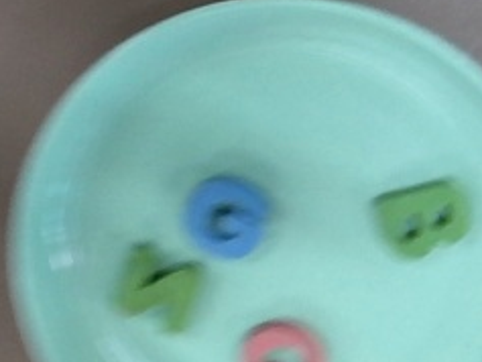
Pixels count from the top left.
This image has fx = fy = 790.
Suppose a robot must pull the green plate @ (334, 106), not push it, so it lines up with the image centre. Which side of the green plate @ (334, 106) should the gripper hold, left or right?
Left

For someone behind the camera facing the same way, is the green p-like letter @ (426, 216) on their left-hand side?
No

